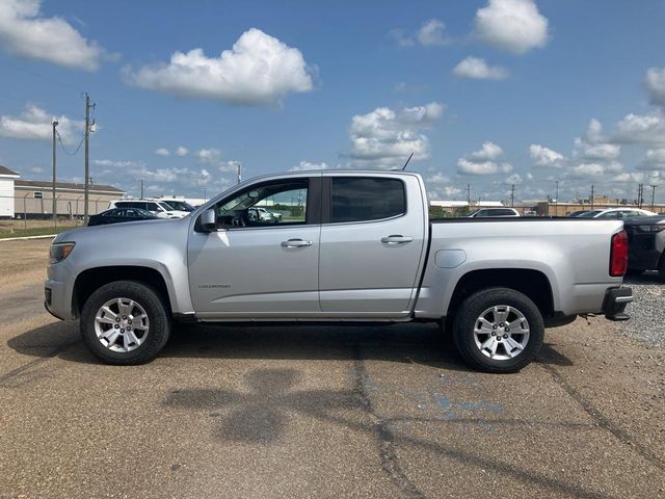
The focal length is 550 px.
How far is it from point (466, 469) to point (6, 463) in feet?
9.35

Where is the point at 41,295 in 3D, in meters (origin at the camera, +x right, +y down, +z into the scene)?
(-4.96, 0.79, 9.43)

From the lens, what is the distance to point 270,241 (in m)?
5.35

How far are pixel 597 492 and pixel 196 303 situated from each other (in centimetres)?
372

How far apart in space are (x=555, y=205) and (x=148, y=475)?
67.5m

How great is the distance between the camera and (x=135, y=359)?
211 inches

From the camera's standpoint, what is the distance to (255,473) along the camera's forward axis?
3.36 meters

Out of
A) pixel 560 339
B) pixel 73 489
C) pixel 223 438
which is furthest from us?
pixel 560 339

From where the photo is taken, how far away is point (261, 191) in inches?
222

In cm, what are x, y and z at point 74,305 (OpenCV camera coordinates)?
(-260, 56, 557)

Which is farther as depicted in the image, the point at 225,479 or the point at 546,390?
the point at 546,390

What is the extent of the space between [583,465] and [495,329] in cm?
189

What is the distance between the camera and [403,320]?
17.8 ft

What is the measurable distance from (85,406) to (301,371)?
6.20 ft

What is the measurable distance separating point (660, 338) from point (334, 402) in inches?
180

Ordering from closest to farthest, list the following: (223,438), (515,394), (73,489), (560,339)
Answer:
(73,489) → (223,438) → (515,394) → (560,339)

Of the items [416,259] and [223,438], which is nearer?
[223,438]

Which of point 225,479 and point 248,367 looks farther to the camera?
point 248,367

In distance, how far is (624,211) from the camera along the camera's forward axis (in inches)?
794

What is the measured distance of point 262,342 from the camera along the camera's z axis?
250 inches

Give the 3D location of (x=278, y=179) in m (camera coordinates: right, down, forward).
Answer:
(-0.54, -0.71, 5.60)

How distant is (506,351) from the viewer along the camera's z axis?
5.26 meters

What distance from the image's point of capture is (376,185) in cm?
555
